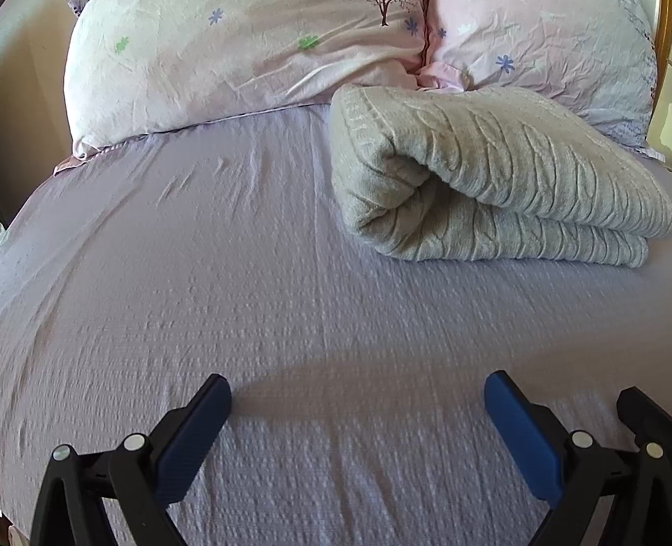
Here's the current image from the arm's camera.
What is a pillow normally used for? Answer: Supporting the head during sleep
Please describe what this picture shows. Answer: The picture shows a bed with a greyish-purple sheet, a folded cable-knit textile, and pale patterned pillows, with black and blue gripper fingers visible at the bottom.
Find the depth of the surface at [445, 115]. Answer: 0.120 m
Is the surface at [443, 543] further back in the scene than the surface at [222, 156]? Return a boolean. Answer: false
Distance of the surface at [511, 162] from the lens? Answer: 0.116 m
The lilac bed sheet at [211, 291] — depth? Answer: 0.148 m
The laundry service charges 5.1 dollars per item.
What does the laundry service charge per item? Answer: The laundry service charges 5.1 dollars per item.
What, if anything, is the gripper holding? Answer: The gripper is not holding anything.
